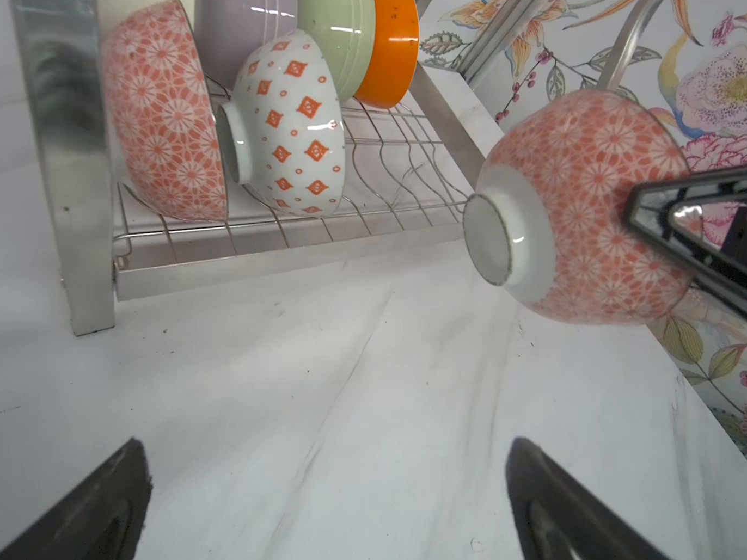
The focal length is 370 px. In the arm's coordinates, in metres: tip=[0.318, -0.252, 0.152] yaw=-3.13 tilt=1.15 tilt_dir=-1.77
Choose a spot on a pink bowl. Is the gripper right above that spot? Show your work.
Pink bowl: pixel (158, 100)
Going straight down, the gripper lands at: (211, 508)
Gap right in the image ≈ -0.072 m
Gap up in the image ≈ 0.135 m
Image right, in the arm's axes = (cos(yaw), sin(yaw)) = (cos(-3.13), sin(-3.13)) = (-1.000, -0.012)
Image up, in the arm's axes = (-sin(yaw), cos(yaw)) = (0.012, -1.000)
Move = gap right * image right + gap up * image up = -0.072 * (-1.000, -0.012) + 0.135 * (0.012, -1.000) = (0.074, -0.134) m
Goal = tip + move = (0.318, -0.252) + (0.074, -0.134) = (0.392, -0.386) m
Distance to move = sqrt(0.074^2 + (-0.134)^2) = 0.153 m
Lined up (within 0.02 m)? 0.153 >= 0.02, so no
